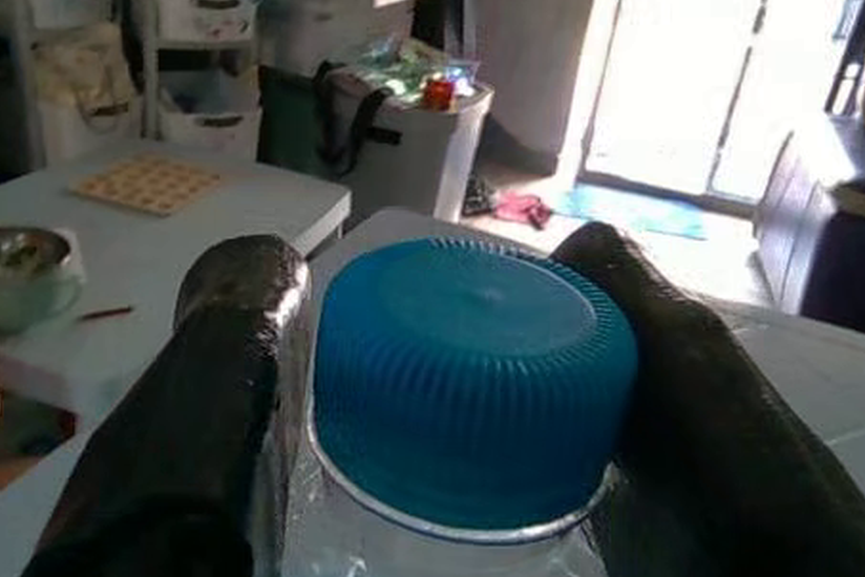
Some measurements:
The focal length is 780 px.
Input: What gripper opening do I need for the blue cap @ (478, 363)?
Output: About 2.8 cm.
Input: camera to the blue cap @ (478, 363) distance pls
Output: About 6.6 cm.
